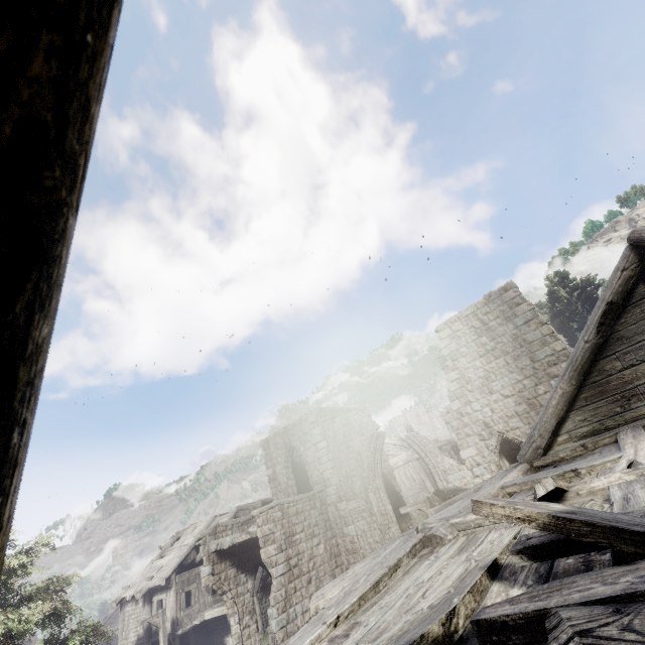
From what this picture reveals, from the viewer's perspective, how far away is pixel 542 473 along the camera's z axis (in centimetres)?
536

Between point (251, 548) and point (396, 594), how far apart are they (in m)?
18.2

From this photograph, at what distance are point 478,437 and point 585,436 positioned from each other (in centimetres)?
839

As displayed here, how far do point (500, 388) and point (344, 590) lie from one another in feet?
44.9

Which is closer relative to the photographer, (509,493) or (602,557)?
(602,557)

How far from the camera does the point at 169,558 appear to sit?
24547 millimetres

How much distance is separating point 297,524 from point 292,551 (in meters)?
1.23

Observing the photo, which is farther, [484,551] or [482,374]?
[482,374]

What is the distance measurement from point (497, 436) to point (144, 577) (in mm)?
26475

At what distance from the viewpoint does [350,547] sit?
1722 cm

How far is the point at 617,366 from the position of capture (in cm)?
670

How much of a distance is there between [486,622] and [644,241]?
26.1ft

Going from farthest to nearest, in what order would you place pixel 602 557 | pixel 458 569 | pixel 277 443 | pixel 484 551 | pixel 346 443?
pixel 277 443
pixel 346 443
pixel 484 551
pixel 458 569
pixel 602 557

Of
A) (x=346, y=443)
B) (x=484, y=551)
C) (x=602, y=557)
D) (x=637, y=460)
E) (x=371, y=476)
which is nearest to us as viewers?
(x=602, y=557)

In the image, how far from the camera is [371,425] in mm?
18281

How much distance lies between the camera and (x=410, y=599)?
2641 millimetres

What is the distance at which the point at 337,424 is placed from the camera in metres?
19.8

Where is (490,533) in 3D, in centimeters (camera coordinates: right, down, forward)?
(182, 229, 349)

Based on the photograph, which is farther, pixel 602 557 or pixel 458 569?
pixel 458 569

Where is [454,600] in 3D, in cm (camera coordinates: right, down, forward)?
(84, 177, 206)

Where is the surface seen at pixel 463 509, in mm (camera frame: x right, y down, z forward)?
(1994, 2652, 4574)

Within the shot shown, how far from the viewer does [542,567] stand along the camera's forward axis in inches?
89.8

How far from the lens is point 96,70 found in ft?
1.29
